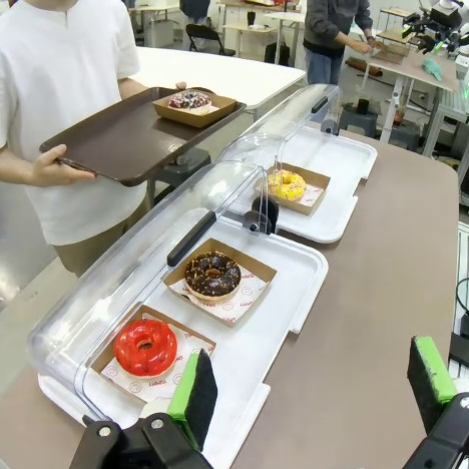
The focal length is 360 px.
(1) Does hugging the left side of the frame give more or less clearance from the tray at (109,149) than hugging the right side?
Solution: less
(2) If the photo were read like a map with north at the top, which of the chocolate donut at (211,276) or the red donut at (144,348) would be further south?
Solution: the red donut
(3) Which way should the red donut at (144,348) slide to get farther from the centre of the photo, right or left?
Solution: left
